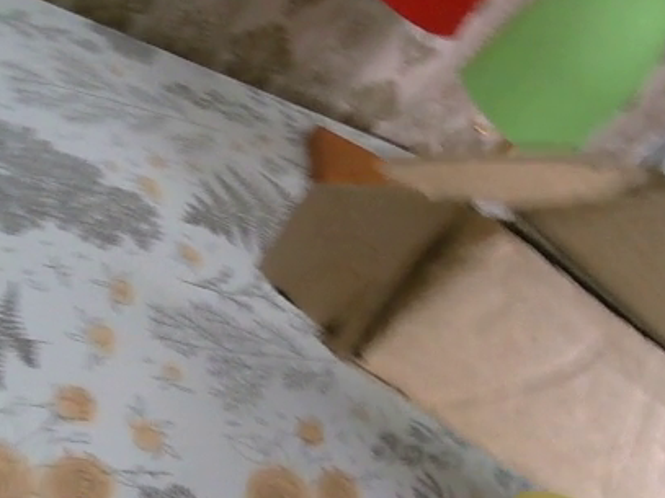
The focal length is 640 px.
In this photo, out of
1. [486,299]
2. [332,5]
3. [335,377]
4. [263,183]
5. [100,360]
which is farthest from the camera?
[332,5]

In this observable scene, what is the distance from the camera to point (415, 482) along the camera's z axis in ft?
1.29

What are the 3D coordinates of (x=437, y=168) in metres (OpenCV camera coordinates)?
(0.021, -0.016, 0.135)

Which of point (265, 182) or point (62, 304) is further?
point (265, 182)

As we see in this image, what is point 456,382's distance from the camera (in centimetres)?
16.4

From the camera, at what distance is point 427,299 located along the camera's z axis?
6.10 inches

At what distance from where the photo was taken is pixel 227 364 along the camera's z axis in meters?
0.36

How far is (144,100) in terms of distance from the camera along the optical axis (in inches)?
18.87

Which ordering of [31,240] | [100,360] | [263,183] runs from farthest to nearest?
[263,183]
[31,240]
[100,360]

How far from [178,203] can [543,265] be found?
0.31 metres

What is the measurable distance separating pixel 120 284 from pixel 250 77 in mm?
321

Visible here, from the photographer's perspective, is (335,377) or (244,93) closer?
(335,377)

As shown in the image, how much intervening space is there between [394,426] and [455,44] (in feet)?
1.33

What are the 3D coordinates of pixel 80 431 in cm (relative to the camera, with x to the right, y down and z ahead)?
(-11.5, 8.4, 27.9)

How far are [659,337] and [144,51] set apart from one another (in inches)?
18.44

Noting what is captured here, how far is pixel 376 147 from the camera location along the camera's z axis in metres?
0.68

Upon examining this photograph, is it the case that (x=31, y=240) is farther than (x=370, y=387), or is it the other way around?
(x=370, y=387)

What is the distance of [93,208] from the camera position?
14.78 inches

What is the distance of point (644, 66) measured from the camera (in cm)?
33.7

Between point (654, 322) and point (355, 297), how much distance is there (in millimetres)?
73

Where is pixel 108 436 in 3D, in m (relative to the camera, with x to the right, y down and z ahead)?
(-0.105, 0.088, 0.286)

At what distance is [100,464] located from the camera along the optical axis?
0.28 meters

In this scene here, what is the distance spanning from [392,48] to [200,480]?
0.47 meters
